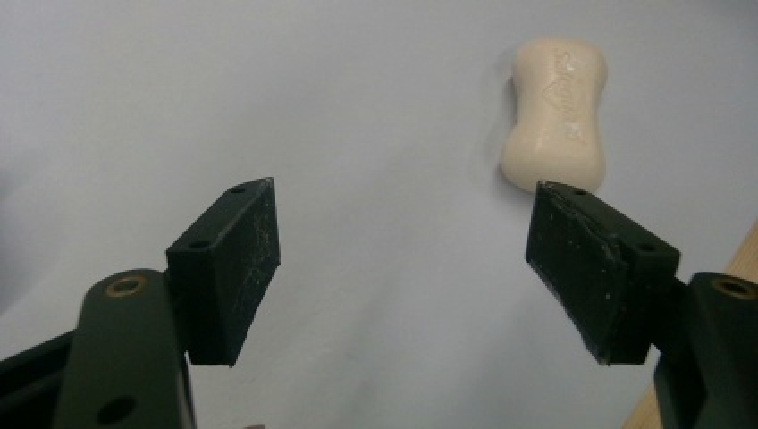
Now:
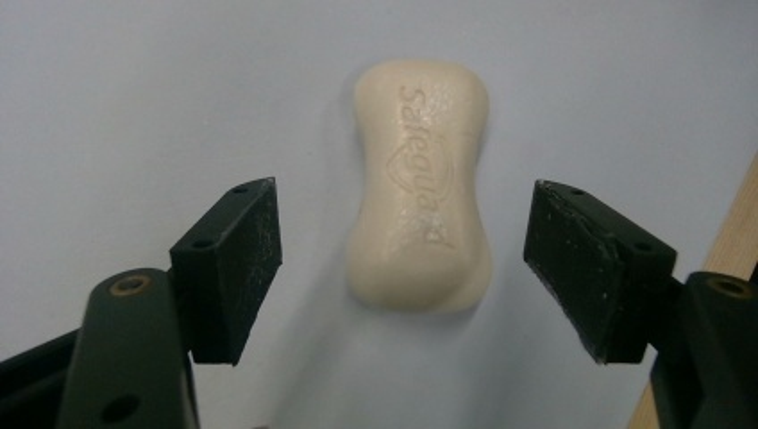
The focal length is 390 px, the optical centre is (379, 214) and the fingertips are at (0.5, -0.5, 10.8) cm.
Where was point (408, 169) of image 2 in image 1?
[557, 96]
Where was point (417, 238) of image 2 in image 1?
[561, 135]
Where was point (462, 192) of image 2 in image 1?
[591, 115]
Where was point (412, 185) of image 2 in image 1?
[559, 104]
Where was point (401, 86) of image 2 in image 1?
[554, 48]
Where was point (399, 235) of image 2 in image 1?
[550, 131]
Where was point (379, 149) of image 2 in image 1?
[537, 83]
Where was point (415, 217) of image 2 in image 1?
[561, 122]
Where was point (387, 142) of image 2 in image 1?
[542, 79]
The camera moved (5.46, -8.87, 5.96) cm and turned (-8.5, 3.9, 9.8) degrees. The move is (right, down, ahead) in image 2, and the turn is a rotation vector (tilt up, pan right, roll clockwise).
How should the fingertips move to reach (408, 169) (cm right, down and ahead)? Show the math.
Match in image 1: (557, 96)
Lens distortion: small
Without the rotation = (557, 96) rotated by (8.5, -3.9, -9.8) degrees = (508, 6)
Disparity in y = 6 - 169 = -163 px
Pixels from centre = 6 - 214 = -208 px
Depth = (focal length * move down - pixels from centre * move ahead) / disparity = (390 * (-8.87) - (-208) * 5.96) / (-163) = (-3459.3 - (-1239.68)) / (-163) = -2219.62 / (-163) = 13.6 cm
Right of the camera = (x - centre x) * depth / focal length = (408 - 379) * 13.6 / 390 = 1.0 cm
Down from the camera = (y - centre y) * depth / focal length = (169 - 214) * 13.6 / 390 = -1.6 cm
Offset = (right, down, depth) - fingertips = (1.0, -1.6, 13.6) - (0.5, -0.5, 10.8) = (0.5, -1.1, 2.8) cm
Between the fingers? no
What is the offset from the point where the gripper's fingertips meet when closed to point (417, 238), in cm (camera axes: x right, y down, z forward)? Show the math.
Match in image 1: (561, 135)
Lens distortion: small
Without the rotation = (561, 135) rotated by (8.5, -3.9, -9.8) degrees = (516, 47)
Disparity in y = 47 - 238 = -191 px
Pixels from centre = 47 - 214 = -167 px
Depth = (focal length * move down - pixels from centre * move ahead) / disparity = (390 * (-8.87) - (-167) * 5.96) / (-191) = (-3459.3 - (-995.32)) / (-191) = -2463.98 / (-191) = 12.9 cm
Right of the camera = (x - centre x) * depth / focal length = (417 - 379) * 12.9 / 390 = 1.3 cm
Down from the camera = (y - centre y) * depth / focal length = (238 - 214) * 12.9 / 390 = 0.8 cm
Offset = (right, down, depth) - fingertips = (1.3, 0.8, 12.9) - (0.5, -0.5, 10.8) = (0.8, 1.3, 2.1) cm
Between the fingers? no
